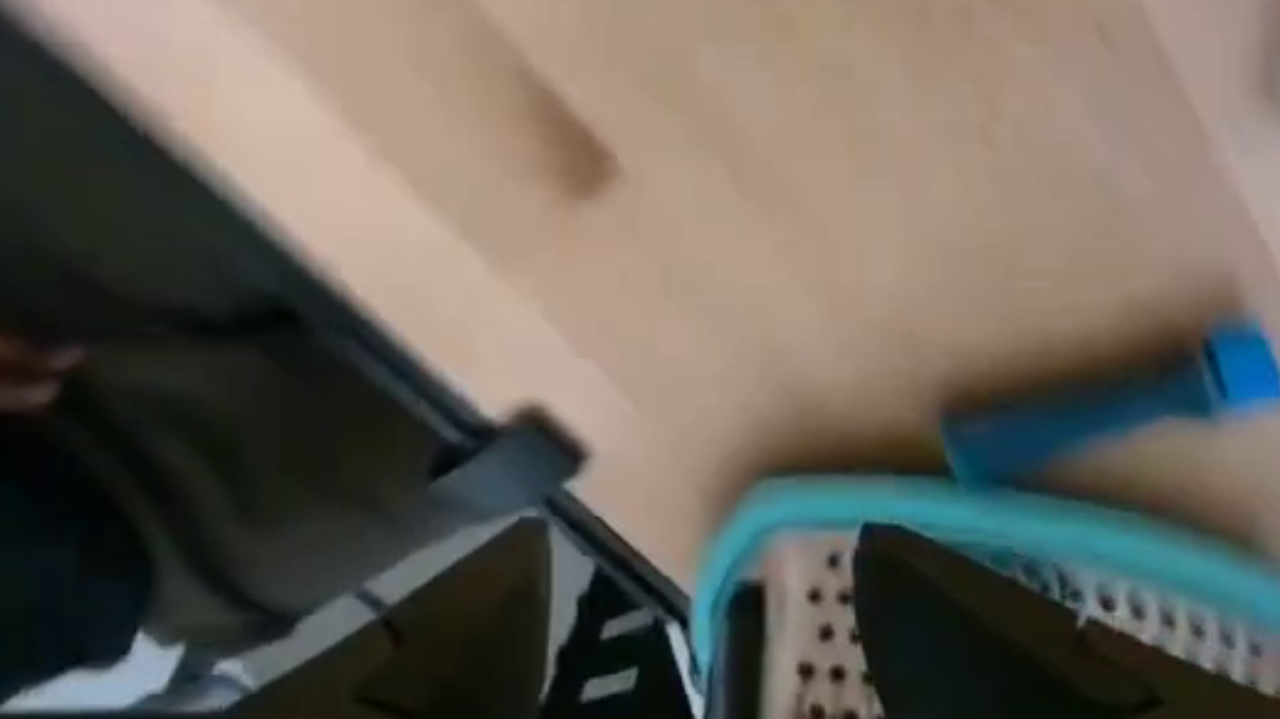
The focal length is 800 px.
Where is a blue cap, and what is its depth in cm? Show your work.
Pixel: (1241, 359)
Edge pixels: (1232, 322), (1253, 411)
Size in pixels = √((1253 − 1232)² + (411 − 322)²) = 91 px
Real size ≈ 1.9 cm
Depth = focal length × real size / size in pixels = 800 × 1.9 / 91 = 16.7 cm
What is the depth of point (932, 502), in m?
0.204
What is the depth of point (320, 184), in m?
0.211
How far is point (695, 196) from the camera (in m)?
0.185
